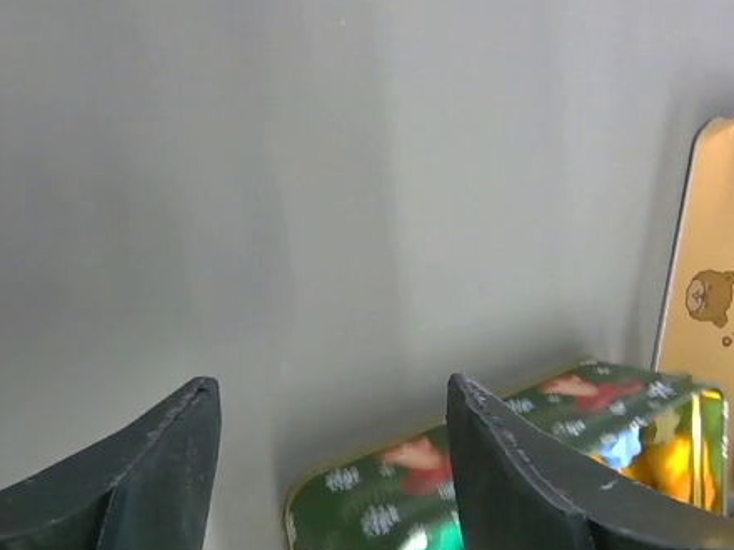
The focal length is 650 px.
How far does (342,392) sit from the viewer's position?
8.60 inches

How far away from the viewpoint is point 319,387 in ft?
0.700

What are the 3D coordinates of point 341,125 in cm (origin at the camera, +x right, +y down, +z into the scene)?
(-0.9, -4.8, 21.3)

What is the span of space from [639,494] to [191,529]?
3.06 inches

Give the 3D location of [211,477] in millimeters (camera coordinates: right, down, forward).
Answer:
(-33, 43, 135)

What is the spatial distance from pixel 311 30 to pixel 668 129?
7.68 inches

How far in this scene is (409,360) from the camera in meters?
0.234

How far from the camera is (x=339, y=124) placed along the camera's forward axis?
212 mm

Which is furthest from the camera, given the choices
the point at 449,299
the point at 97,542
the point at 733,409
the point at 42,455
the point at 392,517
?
the point at 733,409

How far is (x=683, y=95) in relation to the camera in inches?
12.71

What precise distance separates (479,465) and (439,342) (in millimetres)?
129

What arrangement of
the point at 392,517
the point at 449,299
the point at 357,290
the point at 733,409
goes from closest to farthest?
1. the point at 392,517
2. the point at 357,290
3. the point at 449,299
4. the point at 733,409

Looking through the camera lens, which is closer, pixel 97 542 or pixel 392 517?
pixel 97 542

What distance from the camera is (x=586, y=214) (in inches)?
11.28

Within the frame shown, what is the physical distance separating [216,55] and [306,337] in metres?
0.089

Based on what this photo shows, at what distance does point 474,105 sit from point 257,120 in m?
0.089

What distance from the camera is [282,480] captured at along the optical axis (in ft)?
0.679

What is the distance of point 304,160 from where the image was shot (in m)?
0.205

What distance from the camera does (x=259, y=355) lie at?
0.200 metres

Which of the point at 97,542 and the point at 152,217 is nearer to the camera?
the point at 97,542

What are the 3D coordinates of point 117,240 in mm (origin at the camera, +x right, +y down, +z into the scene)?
(-67, -9, 173)

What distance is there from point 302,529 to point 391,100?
14.4 cm

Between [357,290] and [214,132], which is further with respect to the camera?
[357,290]
